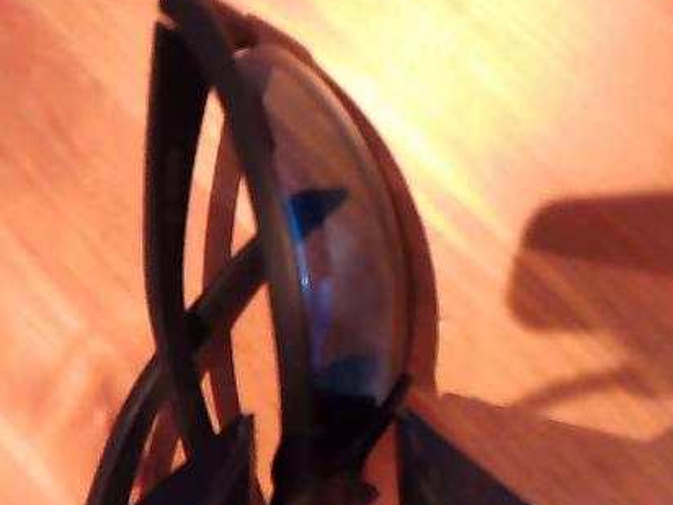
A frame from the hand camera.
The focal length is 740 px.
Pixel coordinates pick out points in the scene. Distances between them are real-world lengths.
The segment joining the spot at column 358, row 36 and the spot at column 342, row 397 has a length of 7.1 cm.
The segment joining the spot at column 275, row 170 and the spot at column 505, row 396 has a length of 6.8 cm.
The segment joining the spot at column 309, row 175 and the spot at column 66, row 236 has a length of 8.2 cm.
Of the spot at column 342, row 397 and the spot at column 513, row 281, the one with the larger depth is the spot at column 513, row 281.
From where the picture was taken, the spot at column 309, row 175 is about 12.0 cm away.
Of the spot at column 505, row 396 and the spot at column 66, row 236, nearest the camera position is the spot at column 505, row 396.
